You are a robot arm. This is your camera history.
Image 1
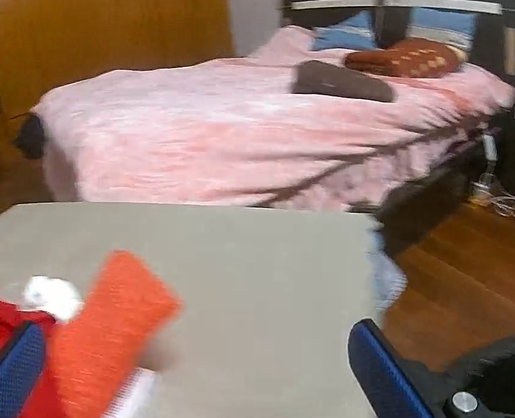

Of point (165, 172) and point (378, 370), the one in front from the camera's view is point (378, 370).
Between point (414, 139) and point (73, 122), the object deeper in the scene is point (414, 139).
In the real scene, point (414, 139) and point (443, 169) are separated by 0.259 m, point to point.
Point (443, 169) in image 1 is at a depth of 1.201 m.
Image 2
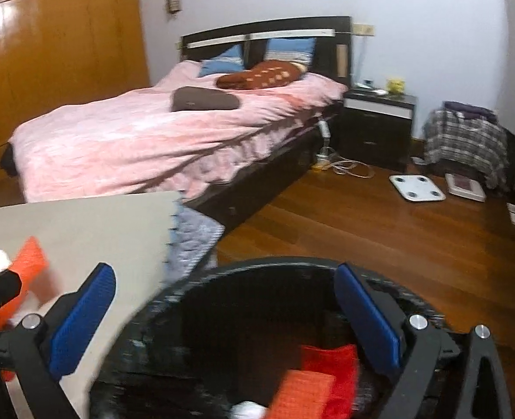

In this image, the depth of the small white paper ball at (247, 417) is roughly 0.239 m.
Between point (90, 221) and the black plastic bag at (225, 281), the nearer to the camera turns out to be the black plastic bag at (225, 281).
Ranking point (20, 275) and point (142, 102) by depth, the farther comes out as point (142, 102).
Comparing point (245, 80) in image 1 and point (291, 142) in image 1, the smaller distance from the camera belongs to point (291, 142) in image 1.
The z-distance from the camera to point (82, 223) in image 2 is 0.407 m.
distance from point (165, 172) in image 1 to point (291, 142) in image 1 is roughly 0.289 m
